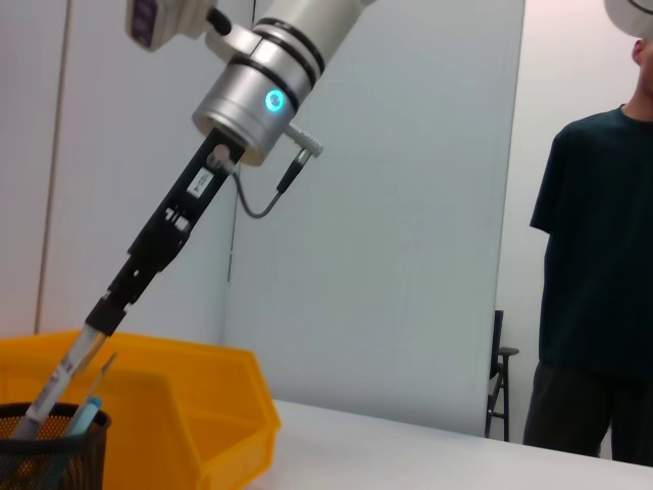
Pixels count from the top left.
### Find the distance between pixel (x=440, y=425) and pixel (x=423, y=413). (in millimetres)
26mm

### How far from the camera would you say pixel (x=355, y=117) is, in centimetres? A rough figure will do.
91cm

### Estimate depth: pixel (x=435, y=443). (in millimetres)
750mm

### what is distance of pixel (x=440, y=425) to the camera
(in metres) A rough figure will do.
0.86m

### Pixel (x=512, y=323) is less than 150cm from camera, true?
nope

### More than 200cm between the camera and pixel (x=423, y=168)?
nope

